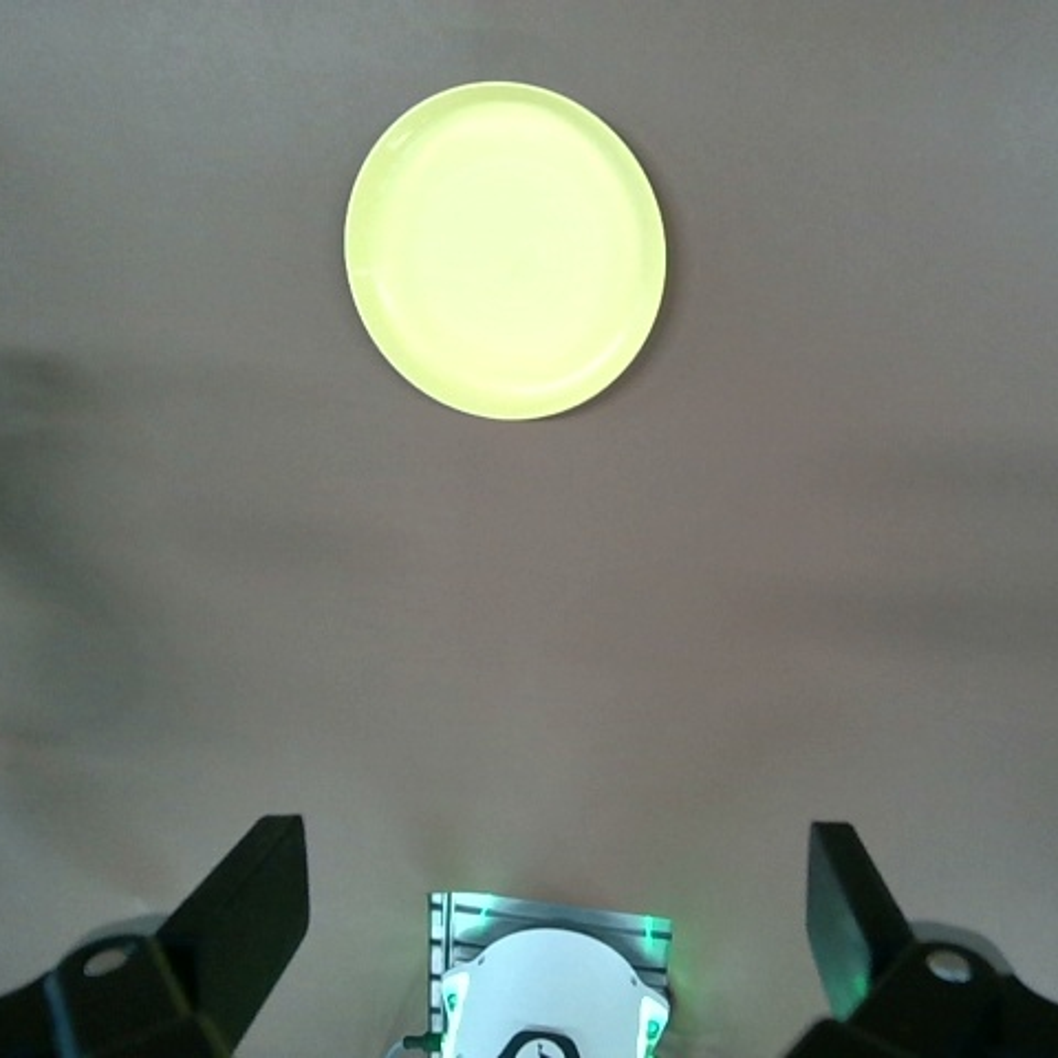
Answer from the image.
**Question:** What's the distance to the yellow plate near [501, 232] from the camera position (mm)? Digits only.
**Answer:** 492

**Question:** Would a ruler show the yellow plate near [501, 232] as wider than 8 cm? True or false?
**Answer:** True

